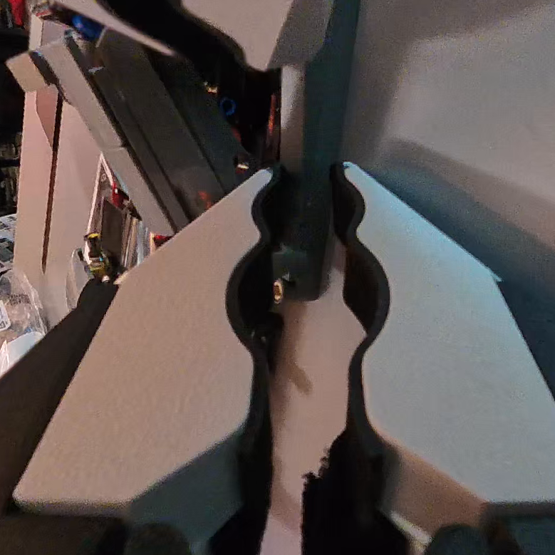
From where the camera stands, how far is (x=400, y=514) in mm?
73

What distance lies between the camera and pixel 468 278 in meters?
0.093

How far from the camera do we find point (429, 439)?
7.0cm

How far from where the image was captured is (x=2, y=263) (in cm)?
253.2

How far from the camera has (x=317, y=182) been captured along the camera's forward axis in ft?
0.492

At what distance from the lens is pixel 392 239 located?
104 millimetres

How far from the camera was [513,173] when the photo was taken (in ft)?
0.348
